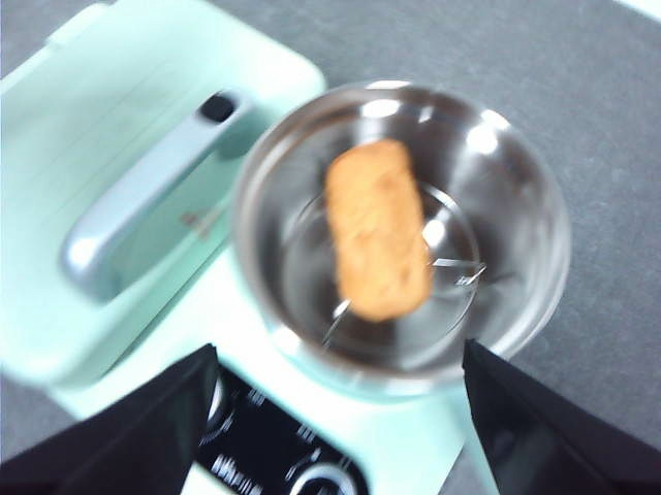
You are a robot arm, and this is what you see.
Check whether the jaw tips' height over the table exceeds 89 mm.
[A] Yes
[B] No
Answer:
[A] Yes
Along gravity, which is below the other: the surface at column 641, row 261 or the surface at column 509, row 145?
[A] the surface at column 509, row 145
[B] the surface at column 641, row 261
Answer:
[B] the surface at column 641, row 261
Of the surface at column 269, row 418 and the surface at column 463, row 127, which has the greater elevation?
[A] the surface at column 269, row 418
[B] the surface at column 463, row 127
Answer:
[B] the surface at column 463, row 127
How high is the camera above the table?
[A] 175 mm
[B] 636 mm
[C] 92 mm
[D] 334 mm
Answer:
[D] 334 mm
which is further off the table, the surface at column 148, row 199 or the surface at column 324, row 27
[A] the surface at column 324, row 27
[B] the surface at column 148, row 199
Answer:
[B] the surface at column 148, row 199
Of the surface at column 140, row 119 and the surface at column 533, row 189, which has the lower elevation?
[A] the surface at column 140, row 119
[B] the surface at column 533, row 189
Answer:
[A] the surface at column 140, row 119
